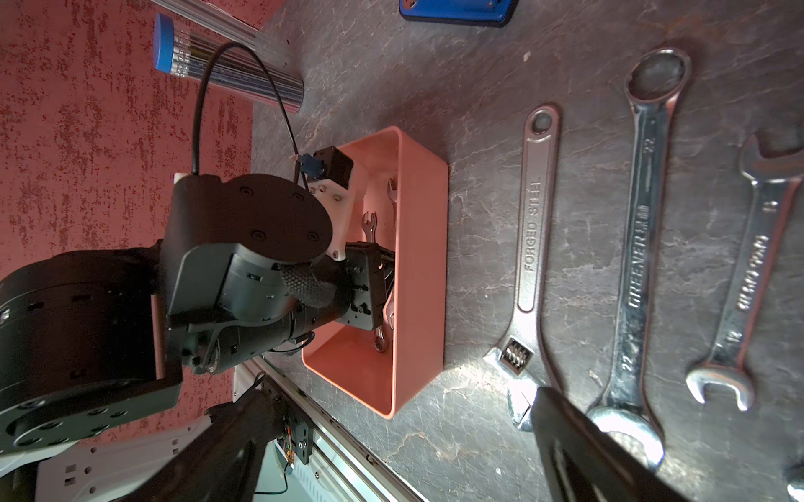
- lateral correction for the adjustable wrench at (533, 243): right
- alignment offset from the tool axis to the long combination wrench at (643, 243): right 165 millimeters / up 5 millimeters
- the adjustable wrench at (533, 243) forward distance from tips along the gripper's axis: 151 millimeters
- the long combination wrench at (643, 243) forward distance from tips along the gripper's axis: 109 millimeters
